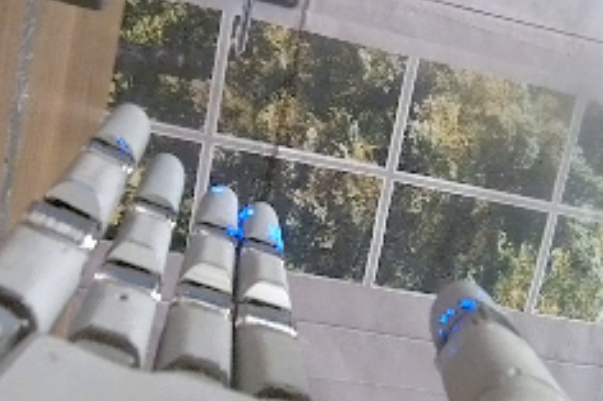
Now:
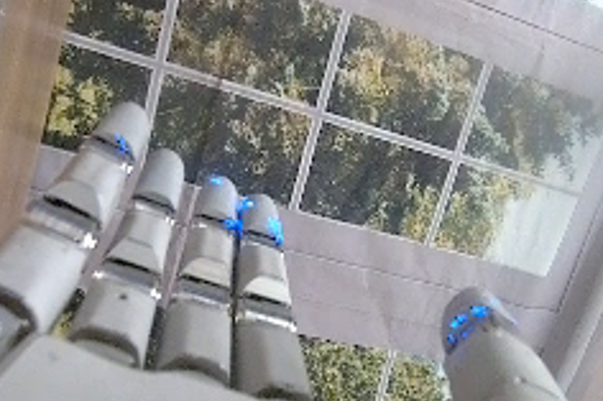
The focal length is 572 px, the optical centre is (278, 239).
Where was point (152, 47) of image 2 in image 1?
[200, 119]
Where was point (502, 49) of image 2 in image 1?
[596, 80]
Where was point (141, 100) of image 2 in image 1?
[191, 178]
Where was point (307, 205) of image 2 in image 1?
[384, 278]
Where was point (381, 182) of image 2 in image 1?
[468, 244]
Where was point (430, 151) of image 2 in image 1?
[522, 204]
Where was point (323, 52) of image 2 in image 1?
[390, 105]
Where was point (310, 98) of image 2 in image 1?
[379, 157]
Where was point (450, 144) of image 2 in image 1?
[546, 193]
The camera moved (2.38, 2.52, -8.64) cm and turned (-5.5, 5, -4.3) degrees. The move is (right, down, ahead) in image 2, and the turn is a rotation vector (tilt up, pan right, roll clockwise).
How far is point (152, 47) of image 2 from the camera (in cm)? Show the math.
Same point in image 1: (200, 119)
Lens distortion: small, but non-square pixels can throw off triangulation
Depth ≈ 64.8 cm
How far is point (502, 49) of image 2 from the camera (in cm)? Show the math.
Same point in image 1: (596, 80)
Lens distortion: small, but non-square pixels can throw off triangulation
Depth ≈ 72.5 cm
